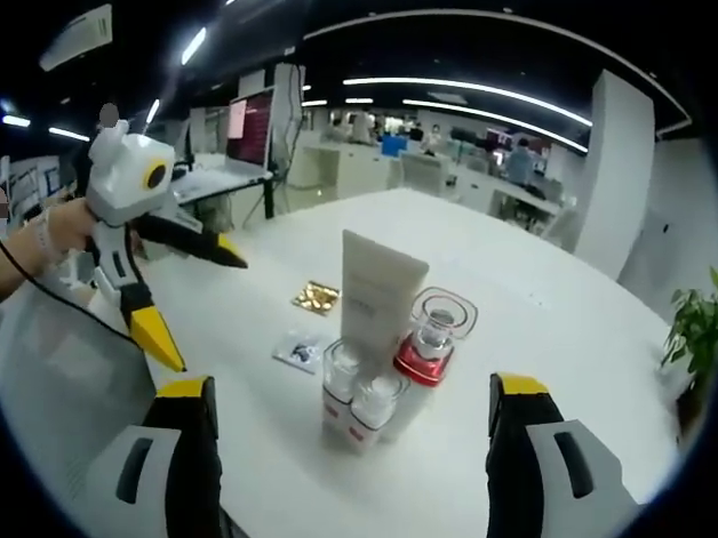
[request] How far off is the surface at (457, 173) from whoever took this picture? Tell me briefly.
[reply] Approximately 2.23 m.
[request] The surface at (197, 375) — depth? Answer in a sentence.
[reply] It's roughly 0.23 m from the lens.
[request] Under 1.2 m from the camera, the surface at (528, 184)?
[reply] no
